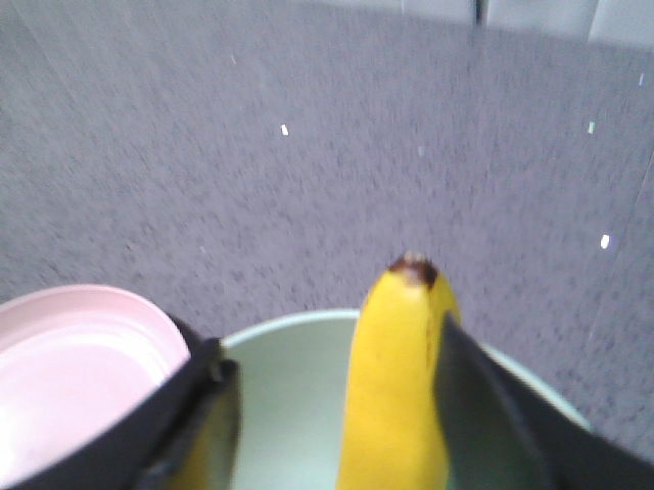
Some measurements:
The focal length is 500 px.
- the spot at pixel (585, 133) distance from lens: 403 mm
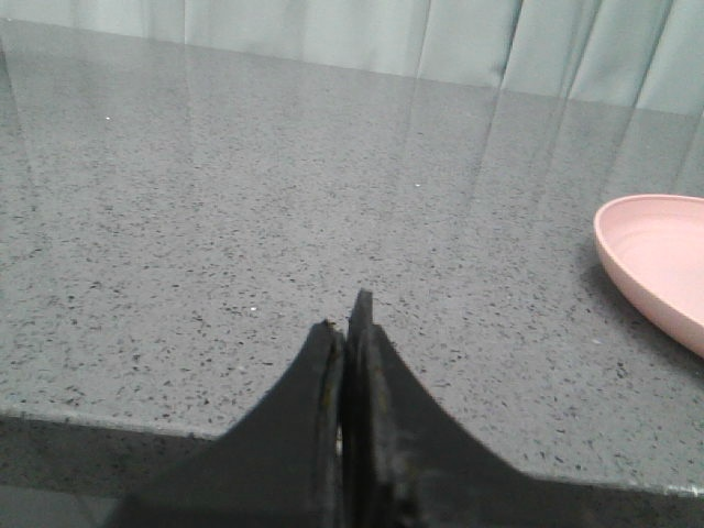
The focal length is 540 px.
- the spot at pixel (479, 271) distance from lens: 294 mm
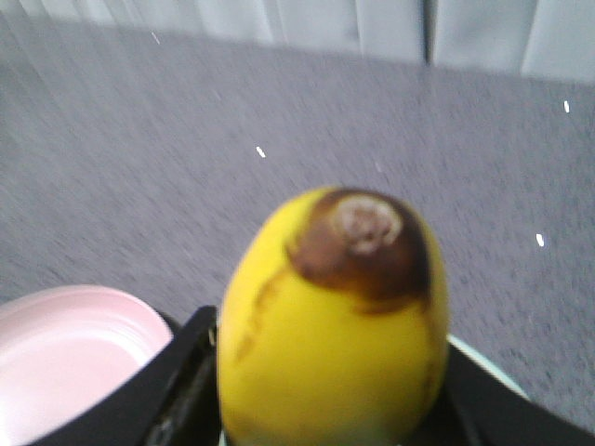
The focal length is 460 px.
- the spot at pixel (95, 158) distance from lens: 519 mm
